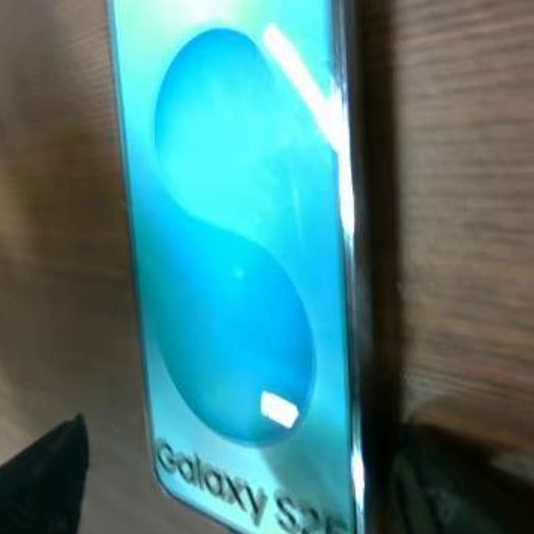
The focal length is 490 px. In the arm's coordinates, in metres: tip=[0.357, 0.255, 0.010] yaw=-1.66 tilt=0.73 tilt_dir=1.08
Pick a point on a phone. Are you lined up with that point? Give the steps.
Phone: at (231, 63)
Where the gripper would land, going straight down: (279, 421)
Gap right in the image ≈ -0.014 m
Gap up in the image ≈ 0.075 m
Image right, in the arm's axes = (cos(yaw), sin(yaw)) = (cos(-1.66), sin(-1.66)) = (-0.089, -0.996)
Image up, in the arm's axes = (-sin(yaw), cos(yaw)) = (0.996, -0.089)
Move = gap right × image right + gap up × image up = -0.014 × (-0.089, -0.996) + 0.075 × (0.996, -0.089) = (0.076, 0.007) m
Target = tip + move = (0.357, 0.255) + (0.076, 0.007) = (0.433, 0.262) m
Length of the move = √(0.076² + 0.007²) = 0.076 m
Lined up (within 0.02 m)? 0.076 ≥ 0.02, so no
